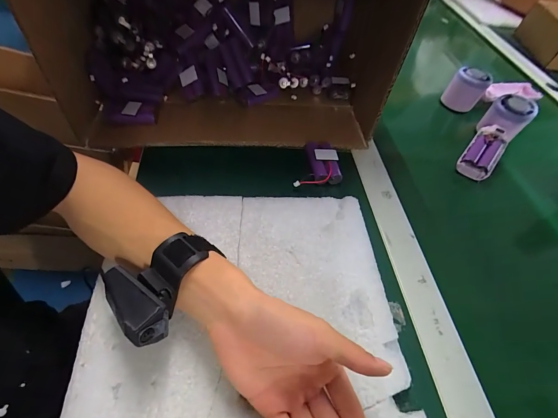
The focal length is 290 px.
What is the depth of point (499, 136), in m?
0.411
